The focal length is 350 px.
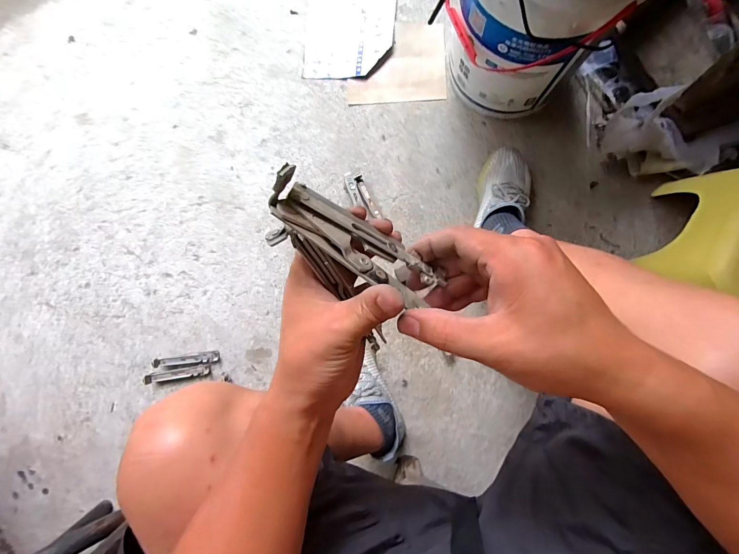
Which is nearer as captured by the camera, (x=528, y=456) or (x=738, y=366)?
(x=738, y=366)

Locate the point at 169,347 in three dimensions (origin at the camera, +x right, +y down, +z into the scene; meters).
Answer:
(-0.467, 0.164, 0.829)

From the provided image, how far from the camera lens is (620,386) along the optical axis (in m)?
0.204

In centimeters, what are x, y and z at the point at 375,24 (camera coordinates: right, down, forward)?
(1.4, -60.5, 84.9)

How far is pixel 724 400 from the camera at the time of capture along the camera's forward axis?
205mm

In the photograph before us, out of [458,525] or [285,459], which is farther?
[458,525]

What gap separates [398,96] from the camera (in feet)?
2.734

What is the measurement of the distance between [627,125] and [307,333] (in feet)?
2.708

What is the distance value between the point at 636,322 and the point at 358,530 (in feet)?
1.140

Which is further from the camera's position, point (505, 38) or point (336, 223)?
point (505, 38)

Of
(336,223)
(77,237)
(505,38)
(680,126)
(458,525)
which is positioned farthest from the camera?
(77,237)

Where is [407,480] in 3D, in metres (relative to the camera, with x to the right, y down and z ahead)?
(0.072, 0.381, 0.663)

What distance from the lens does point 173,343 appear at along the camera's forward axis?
2.720 ft

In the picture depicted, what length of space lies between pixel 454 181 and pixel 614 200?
0.347m

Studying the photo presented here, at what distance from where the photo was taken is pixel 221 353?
2.675 feet

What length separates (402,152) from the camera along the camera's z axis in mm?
826

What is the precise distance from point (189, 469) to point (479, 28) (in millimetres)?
752

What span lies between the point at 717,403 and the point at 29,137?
52.97 inches

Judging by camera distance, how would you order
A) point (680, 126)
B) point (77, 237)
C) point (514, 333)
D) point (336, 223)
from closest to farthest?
1. point (514, 333)
2. point (336, 223)
3. point (680, 126)
4. point (77, 237)

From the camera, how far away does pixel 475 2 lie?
592 mm

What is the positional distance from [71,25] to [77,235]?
0.564 metres

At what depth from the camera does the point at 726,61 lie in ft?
1.937

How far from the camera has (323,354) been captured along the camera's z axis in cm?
25.0
